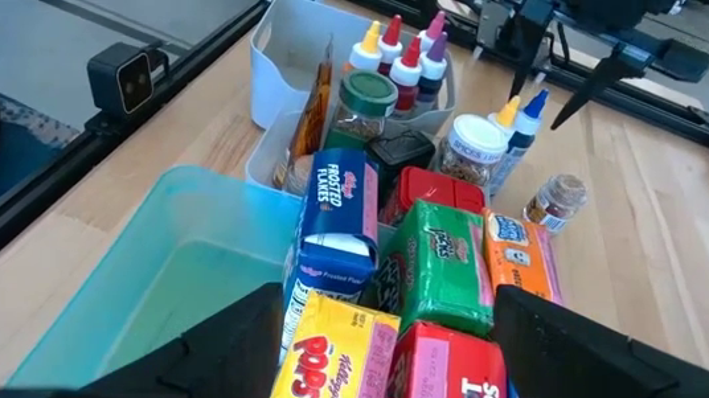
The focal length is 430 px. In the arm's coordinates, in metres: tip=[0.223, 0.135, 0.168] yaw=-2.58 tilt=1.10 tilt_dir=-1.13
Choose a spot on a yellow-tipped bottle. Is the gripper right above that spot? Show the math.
Yellow-tipped bottle: pixel (365, 56)
Going straight down, the gripper lands at: (342, 392)
Gap right in the picture ≈ 0.018 m
Gap up in the picture ≈ 0.305 m
Picture right, in the arm's axes = (cos(yaw), sin(yaw)) = (cos(-2.58), sin(-2.58)) = (-0.846, -0.533)
Picture up, in the arm's axes = (-sin(yaw), cos(yaw)) = (0.533, -0.846)
Move = gap right · picture right + gap up · picture up = 0.018 · (-0.846, -0.533) + 0.305 · (0.533, -0.846) = (0.147, -0.268) m
Target = tip + move = (0.223, 0.135) + (0.147, -0.268) = (0.370, -0.133) m
Distance to move = √(0.147² + (-0.268)²) = 0.306 m
Lined up (within 0.02 m)? 0.306 ≥ 0.02, so no
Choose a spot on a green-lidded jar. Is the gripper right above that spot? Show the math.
Green-lidded jar: pixel (369, 89)
Going straight down, the gripper lands at: (342, 392)
Gap right in the picture ≈ 0.018 m
Gap up in the picture ≈ 0.235 m
Picture right, in the arm's axes = (cos(yaw), sin(yaw)) = (cos(-2.58), sin(-2.58)) = (-0.846, -0.533)
Picture up, in the arm's axes = (-sin(yaw), cos(yaw)) = (0.533, -0.846)
Move = gap right · picture right + gap up · picture up = 0.018 · (-0.846, -0.533) + 0.235 · (0.533, -0.846) = (0.110, -0.208) m
Target = tip + move = (0.223, 0.135) + (0.110, -0.208) = (0.333, -0.073) m
Distance to move = √(0.110² + (-0.208)²) = 0.235 m
Lined up (within 0.02 m)? 0.235 ≥ 0.02, so no
